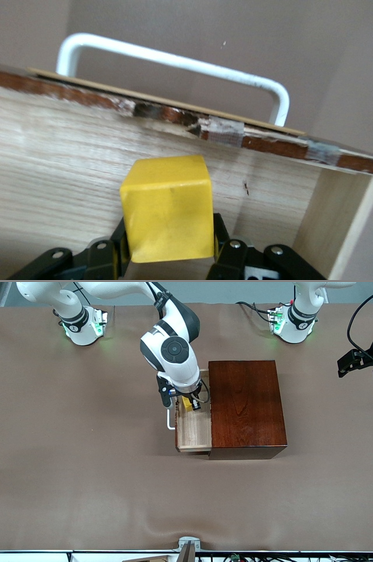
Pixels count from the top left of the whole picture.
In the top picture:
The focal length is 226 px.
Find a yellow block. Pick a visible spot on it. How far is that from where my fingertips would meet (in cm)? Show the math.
Where the fingertips would meet: pixel (173, 223), depth ≈ 16.4 cm
Yellow block: pixel (167, 207), depth ≈ 12.1 cm
Ahead = object depth − fingertip depth = 12.1 − 16.4 = -4.3 cm
Right of the fingertips ≈ 0.0 cm
Down from the fingertips ≈ -2.4 cm
Total distance = √(ahead² + right² + down²) = √((-4.3)² + 0.0² + (-2.4)²) = 4.9 cm
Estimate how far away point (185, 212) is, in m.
0.122
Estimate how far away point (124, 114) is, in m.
0.123
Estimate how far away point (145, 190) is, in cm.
11.9
